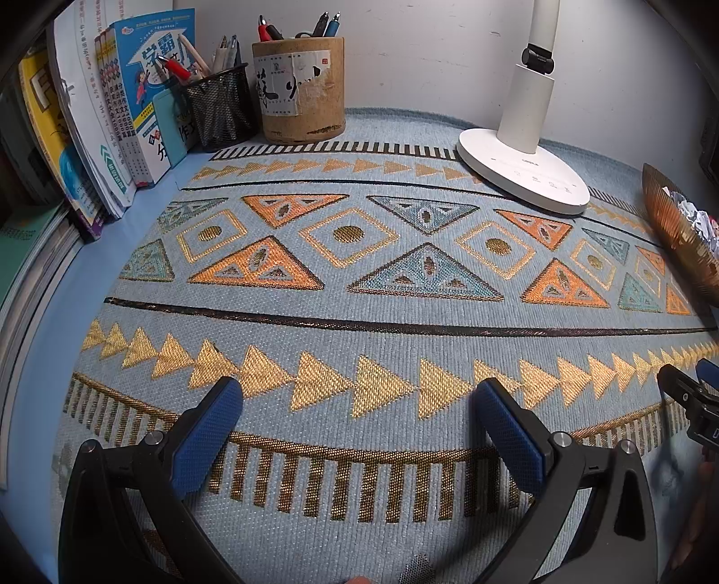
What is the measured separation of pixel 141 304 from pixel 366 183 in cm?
18.9

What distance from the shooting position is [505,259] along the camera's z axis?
0.525 feet

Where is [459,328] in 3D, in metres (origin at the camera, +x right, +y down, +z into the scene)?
(0.052, 0.014, 0.132)

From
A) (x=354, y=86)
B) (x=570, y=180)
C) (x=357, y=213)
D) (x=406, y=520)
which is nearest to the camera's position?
(x=406, y=520)

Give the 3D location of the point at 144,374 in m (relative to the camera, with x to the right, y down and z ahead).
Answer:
(-0.115, 0.040, 0.113)

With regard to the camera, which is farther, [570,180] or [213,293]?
[570,180]

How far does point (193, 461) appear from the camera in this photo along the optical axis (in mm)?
64

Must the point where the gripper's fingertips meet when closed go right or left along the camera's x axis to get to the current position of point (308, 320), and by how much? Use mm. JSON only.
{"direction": "left", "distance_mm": 24}

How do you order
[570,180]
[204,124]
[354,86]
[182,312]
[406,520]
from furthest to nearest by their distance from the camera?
[354,86]
[204,124]
[570,180]
[182,312]
[406,520]

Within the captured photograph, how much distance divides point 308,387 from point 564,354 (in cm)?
13.7

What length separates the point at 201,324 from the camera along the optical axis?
13.3 cm

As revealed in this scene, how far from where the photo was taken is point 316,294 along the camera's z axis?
14.4 centimetres

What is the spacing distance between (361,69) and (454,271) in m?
0.286

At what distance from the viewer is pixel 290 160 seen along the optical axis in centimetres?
23.5

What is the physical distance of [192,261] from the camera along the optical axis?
0.524ft

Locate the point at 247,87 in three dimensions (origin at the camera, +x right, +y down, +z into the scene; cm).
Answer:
(-13.2, -25.7, 24.2)

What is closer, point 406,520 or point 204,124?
point 406,520

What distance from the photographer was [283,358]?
0.123 metres

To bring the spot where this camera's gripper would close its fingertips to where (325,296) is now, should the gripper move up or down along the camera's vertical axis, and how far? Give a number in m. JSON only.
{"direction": "up", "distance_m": 0.036}

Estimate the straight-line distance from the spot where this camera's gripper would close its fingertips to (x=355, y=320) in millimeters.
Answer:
25

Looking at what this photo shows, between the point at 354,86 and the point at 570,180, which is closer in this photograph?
the point at 570,180

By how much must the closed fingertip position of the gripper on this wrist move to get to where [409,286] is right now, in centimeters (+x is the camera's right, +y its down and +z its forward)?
(2.8, -4.2, 1.6)

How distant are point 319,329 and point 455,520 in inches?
4.25

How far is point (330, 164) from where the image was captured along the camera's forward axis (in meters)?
0.226

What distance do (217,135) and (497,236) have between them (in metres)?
0.317

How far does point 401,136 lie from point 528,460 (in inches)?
12.31

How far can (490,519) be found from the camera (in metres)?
0.077
